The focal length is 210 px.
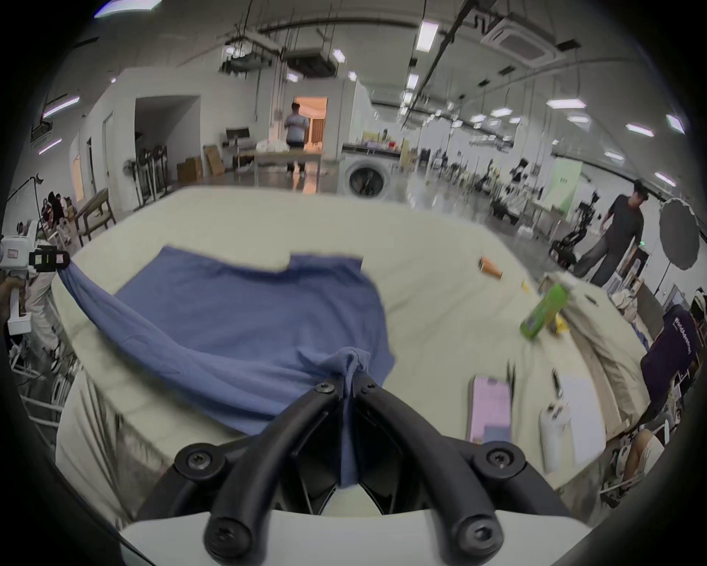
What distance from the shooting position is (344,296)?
16.07 inches

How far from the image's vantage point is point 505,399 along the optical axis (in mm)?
251

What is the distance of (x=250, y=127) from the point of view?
4862mm

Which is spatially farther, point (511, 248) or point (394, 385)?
point (511, 248)

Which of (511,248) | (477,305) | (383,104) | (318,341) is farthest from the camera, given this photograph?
(383,104)

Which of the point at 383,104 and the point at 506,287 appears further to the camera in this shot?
the point at 383,104

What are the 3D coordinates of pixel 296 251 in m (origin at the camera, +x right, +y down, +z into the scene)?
(-0.153, -0.086, 0.544)

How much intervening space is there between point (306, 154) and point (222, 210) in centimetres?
143.4

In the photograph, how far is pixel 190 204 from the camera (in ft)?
2.662

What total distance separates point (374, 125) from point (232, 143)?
15.736ft

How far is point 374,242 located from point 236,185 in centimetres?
403.1

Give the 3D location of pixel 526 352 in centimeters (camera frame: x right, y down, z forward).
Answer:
(37.8, 15.2, 34.0)

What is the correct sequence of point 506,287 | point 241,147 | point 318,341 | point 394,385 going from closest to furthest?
point 394,385
point 318,341
point 506,287
point 241,147

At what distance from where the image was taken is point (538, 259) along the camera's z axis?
95.63 inches

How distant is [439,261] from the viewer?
593mm

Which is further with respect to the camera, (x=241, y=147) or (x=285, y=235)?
(x=241, y=147)

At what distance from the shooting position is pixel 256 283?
417 millimetres

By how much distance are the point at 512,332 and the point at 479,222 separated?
11.828 ft

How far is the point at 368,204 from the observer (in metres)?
0.952

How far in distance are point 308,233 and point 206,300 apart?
371 mm

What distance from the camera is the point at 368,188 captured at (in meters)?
2.035

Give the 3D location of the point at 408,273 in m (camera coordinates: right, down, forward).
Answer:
(0.139, -0.024, 0.515)

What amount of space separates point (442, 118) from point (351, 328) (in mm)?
8382
